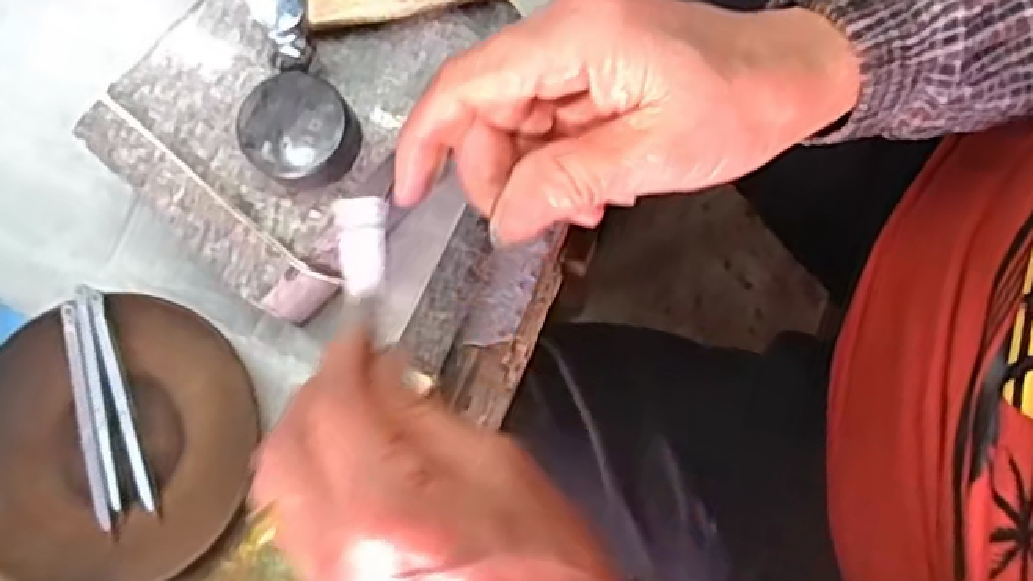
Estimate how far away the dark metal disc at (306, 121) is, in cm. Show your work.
Edge pixels: (235, 129), (361, 129)
Actual size ≈ 4.5 cm
Size in pixels = 361 − 235 = 126 px
Focal length ≈ 910 px
Depth = focal length × actual size ÷ size in pixels = 910 × 4.5 ÷ 126 = 32.5 cm
